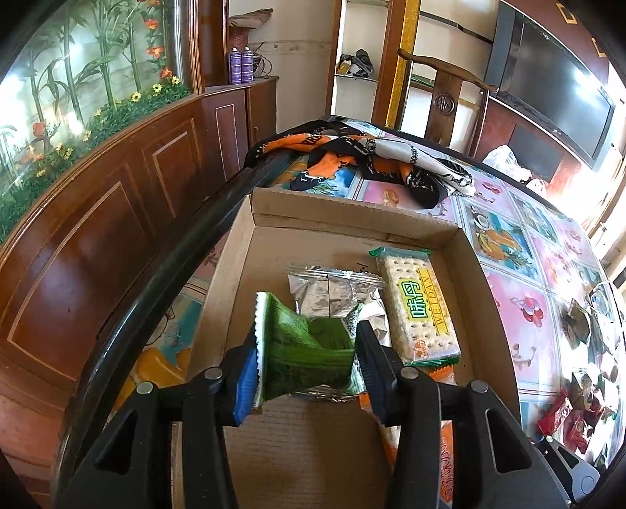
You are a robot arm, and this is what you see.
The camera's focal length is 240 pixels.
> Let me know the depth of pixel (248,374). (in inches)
3.1in
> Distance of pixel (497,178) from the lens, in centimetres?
40.9cm
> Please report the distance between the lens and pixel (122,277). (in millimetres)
737mm
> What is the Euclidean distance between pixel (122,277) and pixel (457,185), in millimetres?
1079mm
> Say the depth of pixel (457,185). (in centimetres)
29.5cm
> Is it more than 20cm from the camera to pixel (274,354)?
no
